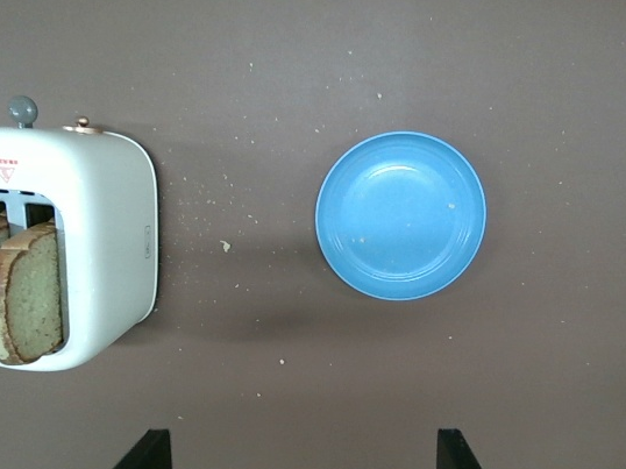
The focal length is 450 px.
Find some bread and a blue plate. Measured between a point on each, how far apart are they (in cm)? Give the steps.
Bread: pixel (11, 289), depth ≈ 33.6 cm
Blue plate: pixel (400, 214), depth ≈ 54.2 cm
Offset across the image ≈ 33.2 cm
Depth offset = 54.2 − 33.6 = 20.6 cm
Distance = √(offset across the image² + depth offset²) = √(33.2² + 20.6²) = 39.1 cm
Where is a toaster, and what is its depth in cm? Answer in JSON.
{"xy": [69, 246], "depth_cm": 38.9}
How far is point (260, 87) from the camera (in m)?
0.511
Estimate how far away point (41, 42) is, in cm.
49.6
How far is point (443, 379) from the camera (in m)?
0.604
